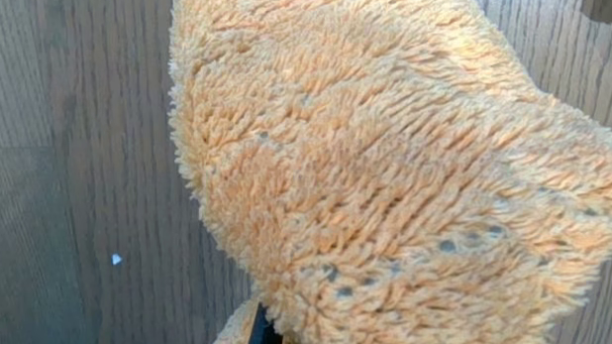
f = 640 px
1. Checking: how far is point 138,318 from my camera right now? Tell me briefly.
Estimated at 47.0 cm.
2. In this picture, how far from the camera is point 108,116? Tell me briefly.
Somewhere near 42.1 cm.
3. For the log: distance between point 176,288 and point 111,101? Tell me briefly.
Around 14.0 cm.
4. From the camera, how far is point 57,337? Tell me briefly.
It's 47.8 cm away.
